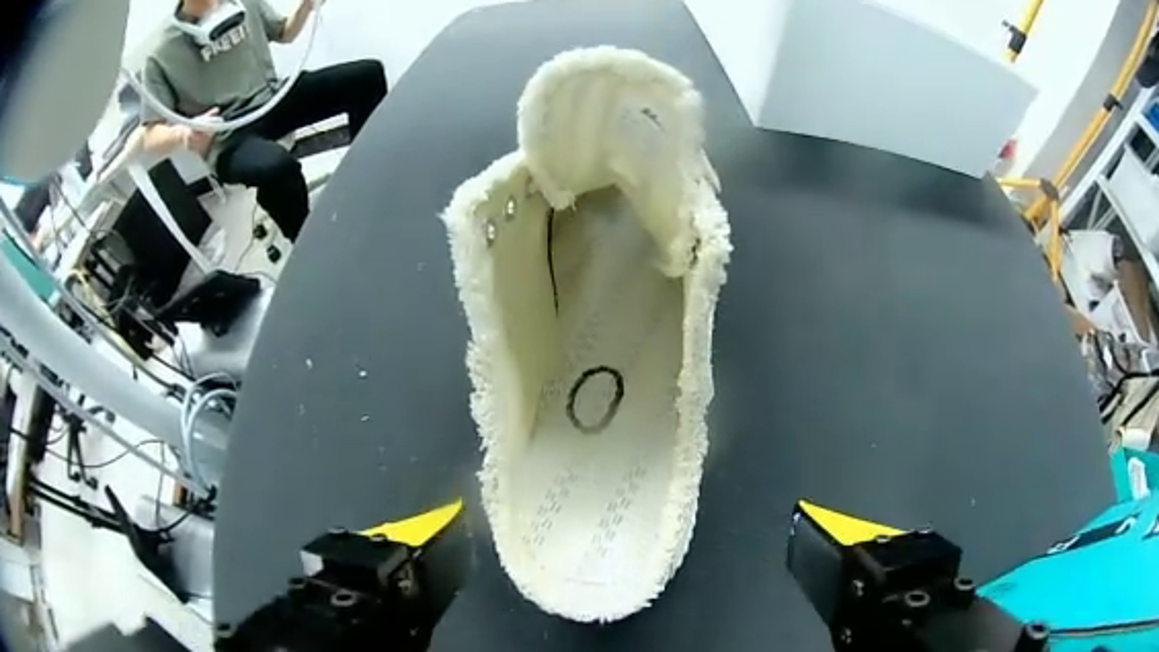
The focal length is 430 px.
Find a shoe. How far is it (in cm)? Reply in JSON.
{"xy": [593, 345], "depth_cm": 20.2}
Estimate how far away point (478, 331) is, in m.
0.125
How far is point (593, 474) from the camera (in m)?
0.174
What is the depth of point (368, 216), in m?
0.248
